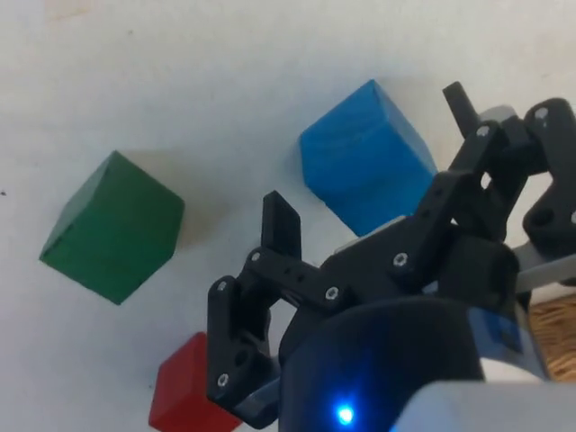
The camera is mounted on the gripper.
- the depth at the spot at column 284, row 94? Report lengths in mm. A rough figure will do.
- 285 mm
- Estimate the camera's range to the block seen at column 368, row 168. Report lengths in mm. A rough figure will do.
- 255 mm
- Camera-wise, the spot at column 201, row 417 or the spot at column 460, row 40, which is closer?
- the spot at column 460, row 40
- At what distance from the camera does the spot at column 176, row 363 appear? Report lengths in mm. A rough figure will do.
- 385 mm
